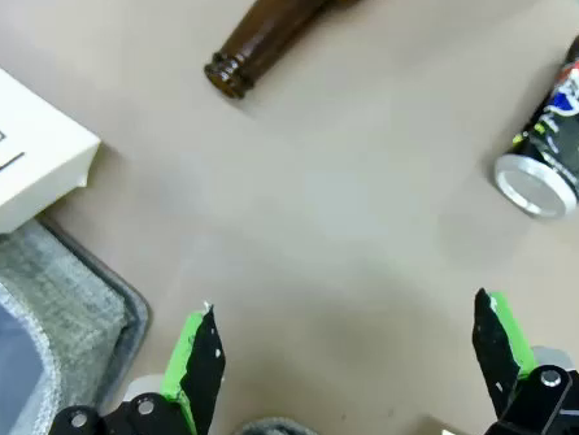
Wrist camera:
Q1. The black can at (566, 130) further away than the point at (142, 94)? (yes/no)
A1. no

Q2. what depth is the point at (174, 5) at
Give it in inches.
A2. 9.8 inches

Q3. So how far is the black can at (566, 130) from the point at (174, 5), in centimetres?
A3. 22.1 centimetres

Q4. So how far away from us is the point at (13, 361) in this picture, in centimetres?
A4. 23.5 centimetres

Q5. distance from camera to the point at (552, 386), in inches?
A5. 3.4 inches

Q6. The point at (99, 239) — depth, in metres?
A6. 0.235 metres

